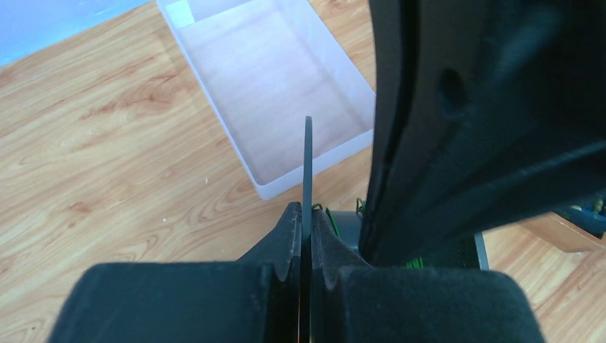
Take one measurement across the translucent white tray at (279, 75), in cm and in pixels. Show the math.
Real span ≈ 17.8 cm
Edge pixels: (210, 101), (331, 36)
Span in the image = sqrt((331 - 210)^2 + (101 - 36)^2) = 137 px
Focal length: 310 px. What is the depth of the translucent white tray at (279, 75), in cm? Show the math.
Depth = focal length * real span / span in the image = 310 * 17.8 / 137 = 40.3 cm
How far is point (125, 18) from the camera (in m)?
0.445
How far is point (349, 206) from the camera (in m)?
0.371
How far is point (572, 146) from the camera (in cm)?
7.5
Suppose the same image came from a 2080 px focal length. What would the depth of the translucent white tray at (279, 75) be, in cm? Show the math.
Depth = focal length * real span / span in the image = 2080 * 17.8 / 137 = 270.2 cm
